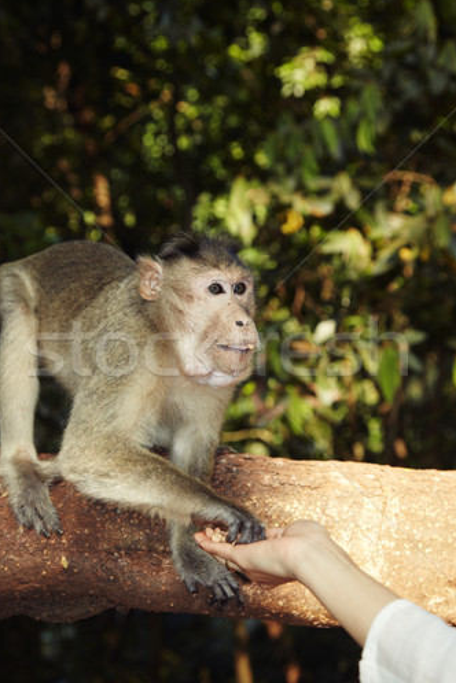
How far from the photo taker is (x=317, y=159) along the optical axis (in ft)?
15.1

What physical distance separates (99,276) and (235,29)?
91.8 inches

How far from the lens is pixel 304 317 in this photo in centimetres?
458

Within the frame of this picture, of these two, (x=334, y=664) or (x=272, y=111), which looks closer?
(x=272, y=111)

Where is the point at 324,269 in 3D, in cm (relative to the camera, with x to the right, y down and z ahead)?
(58, -43, 468)

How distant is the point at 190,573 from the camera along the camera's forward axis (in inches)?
93.8

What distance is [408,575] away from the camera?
2.33 metres

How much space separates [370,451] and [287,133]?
2.76m

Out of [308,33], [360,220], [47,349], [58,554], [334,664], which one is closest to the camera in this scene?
[58,554]

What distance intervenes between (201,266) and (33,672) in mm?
4517

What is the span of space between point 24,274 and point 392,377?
5.63ft

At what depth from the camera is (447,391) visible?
5.34 meters

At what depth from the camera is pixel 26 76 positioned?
17.9ft

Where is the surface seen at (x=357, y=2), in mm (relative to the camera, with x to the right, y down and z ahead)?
(900, -2358, 5476)

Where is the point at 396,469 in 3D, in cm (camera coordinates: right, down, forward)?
(55, 42, 255)

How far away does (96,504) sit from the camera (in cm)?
248

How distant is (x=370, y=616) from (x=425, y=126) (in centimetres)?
367

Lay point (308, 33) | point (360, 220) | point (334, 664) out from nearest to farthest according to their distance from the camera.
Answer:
point (360, 220), point (308, 33), point (334, 664)

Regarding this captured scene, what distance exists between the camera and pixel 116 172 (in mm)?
6266

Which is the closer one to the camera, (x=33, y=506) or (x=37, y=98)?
(x=33, y=506)

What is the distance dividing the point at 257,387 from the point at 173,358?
4.74 feet

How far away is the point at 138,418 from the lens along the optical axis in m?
2.72
